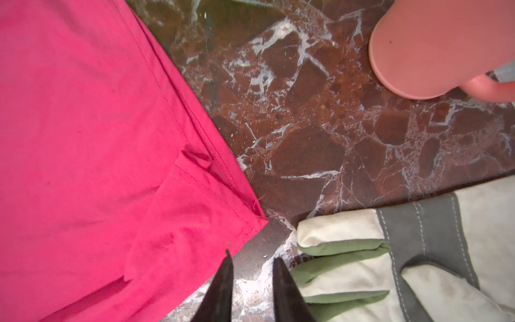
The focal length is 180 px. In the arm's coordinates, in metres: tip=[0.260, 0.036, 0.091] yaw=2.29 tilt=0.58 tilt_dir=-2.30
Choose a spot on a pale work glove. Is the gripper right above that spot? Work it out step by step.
Pale work glove: pixel (418, 251)
Spot straight below the gripper: (255, 226)
Offset right in the image ≈ 0.147 m
Offset up in the image ≈ -0.019 m
Image right, in the arm's axes = (cos(yaw), sin(yaw)) = (cos(2.29), sin(2.29)) = (-0.659, 0.752)
Image up, in the arm's axes = (-sin(yaw), cos(yaw)) = (-0.752, -0.659)
Move = offset right × image right + offset up × image up = 0.147 × (-0.659, 0.752) + (-0.019) × (-0.752, -0.659) = (-0.083, 0.123) m
Target = tip + move = (0.260, 0.036) + (-0.083, 0.123) = (0.177, 0.159) m
Length of the move = √((-0.083)² + 0.123²) = 0.148 m
Lined up (within 0.02 m)? 0.148 ≥ 0.02, so no
